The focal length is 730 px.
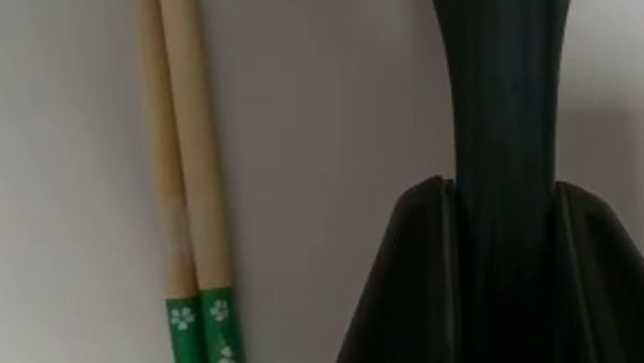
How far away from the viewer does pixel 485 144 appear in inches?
4.21

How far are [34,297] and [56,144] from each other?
0.106ft

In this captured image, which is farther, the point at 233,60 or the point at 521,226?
the point at 233,60

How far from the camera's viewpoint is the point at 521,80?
4.15 inches

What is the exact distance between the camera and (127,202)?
154mm

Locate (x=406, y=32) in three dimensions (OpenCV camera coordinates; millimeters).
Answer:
(17, -29, 142)

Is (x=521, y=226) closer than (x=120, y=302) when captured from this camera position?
Yes

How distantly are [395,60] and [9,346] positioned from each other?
10.1 cm

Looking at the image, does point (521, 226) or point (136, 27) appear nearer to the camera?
point (521, 226)

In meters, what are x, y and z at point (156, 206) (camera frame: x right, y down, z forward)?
(-0.033, 0.005, 0.154)

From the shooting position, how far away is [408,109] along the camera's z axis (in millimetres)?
143

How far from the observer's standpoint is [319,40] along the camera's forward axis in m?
0.14

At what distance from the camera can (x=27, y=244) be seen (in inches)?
6.27

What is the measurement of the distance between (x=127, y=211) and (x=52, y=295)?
2.4 cm

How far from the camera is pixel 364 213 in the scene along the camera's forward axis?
14.7cm

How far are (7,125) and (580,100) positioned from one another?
4.52 inches

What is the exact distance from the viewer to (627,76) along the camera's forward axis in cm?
12.9
